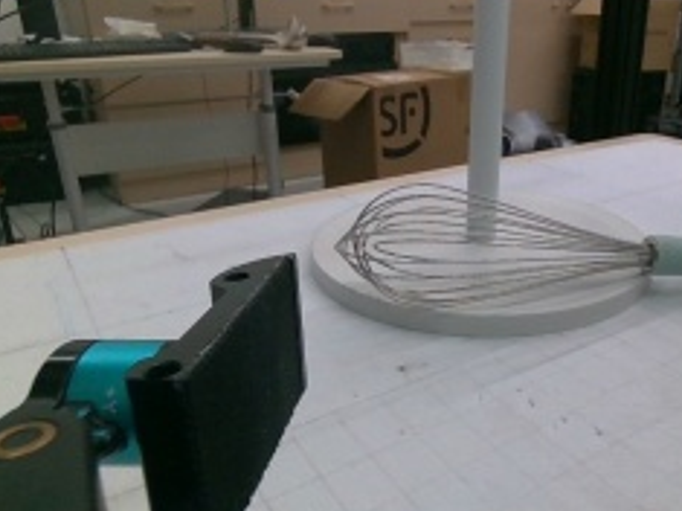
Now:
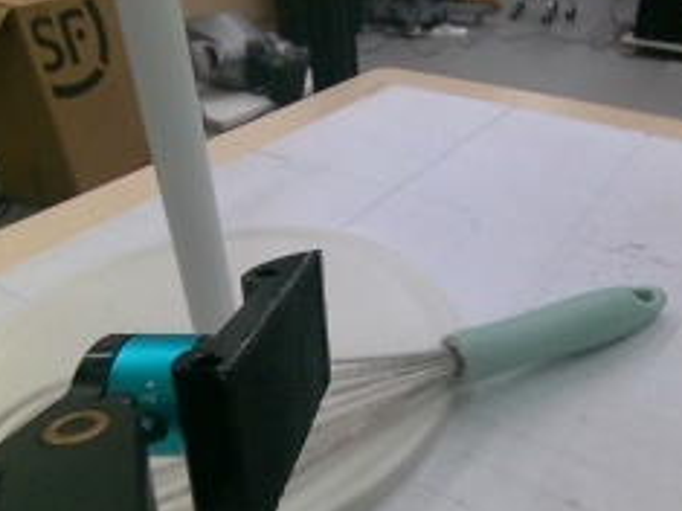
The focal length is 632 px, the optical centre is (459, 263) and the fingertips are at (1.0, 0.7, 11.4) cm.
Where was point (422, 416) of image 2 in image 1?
[616, 286]
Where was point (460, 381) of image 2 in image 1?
[651, 270]
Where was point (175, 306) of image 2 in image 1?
[454, 215]
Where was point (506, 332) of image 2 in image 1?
out of view
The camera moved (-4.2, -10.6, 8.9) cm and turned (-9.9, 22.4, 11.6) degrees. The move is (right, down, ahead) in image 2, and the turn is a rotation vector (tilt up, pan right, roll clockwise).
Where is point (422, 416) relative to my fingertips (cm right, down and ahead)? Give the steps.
In image 1: (616, 286)
Lens distortion: small
Without the rotation = (616, 286) rotated by (9.9, -22.4, -11.6) degrees = (357, 169)
Parallax in y = 169 - 416 = -247 px
Pixels from centre = 169 - 263 = -94 px
Depth = (focal length × move down - pixels from centre × move ahead) / parallax = (632 × (-10.6) - (-94) × 8.9) / (-247) = (-6699.2 - (-836.6)) / (-247) = -5862.6 / (-247) = 23.7 cm
Right of the camera = (x - centre x) × depth / focal length = (422 - 459) × 23.7 / 632 = -1.4 cm
Down from the camera = (y - centre y) × depth / focal length = (416 - 263) × 23.7 / 632 = 5.7 cm
Offset = (right, down, depth) - fingertips = (-1.4, 5.7, 23.7) - (1.0, 0.7, 11.4) = (-2.4, 5.0, 12.3) cm
Is that point where the fingertips would close? no
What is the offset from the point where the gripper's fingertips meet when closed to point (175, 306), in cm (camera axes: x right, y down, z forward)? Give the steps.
In image 1: (454, 215)
Lens distortion: small
Without the rotation = (454, 215) rotated by (9.9, -22.4, -11.6) degrees = (166, 122)
Parallax in y = 122 - 306 = -184 px
Pixels from centre = 122 - 263 = -141 px
Depth = (focal length × move down - pixels from centre × move ahead) / parallax = (632 × (-10.6) - (-141) × 8.9) / (-184) = (-6699.2 - (-1254.9)) / (-184) = -5444.3 / (-184) = 29.6 cm
Right of the camera = (x - centre x) × depth / focal length = (175 - 459) × 29.6 / 632 = -13.3 cm
Down from the camera = (y - centre y) × depth / focal length = (306 - 263) × 29.6 / 632 = 2.0 cm
Offset = (right, down, depth) - fingertips = (-13.3, 2.0, 29.6) - (1.0, 0.7, 11.4) = (-14.3, 1.3, 18.2) cm
Is that point where the fingertips would close? no
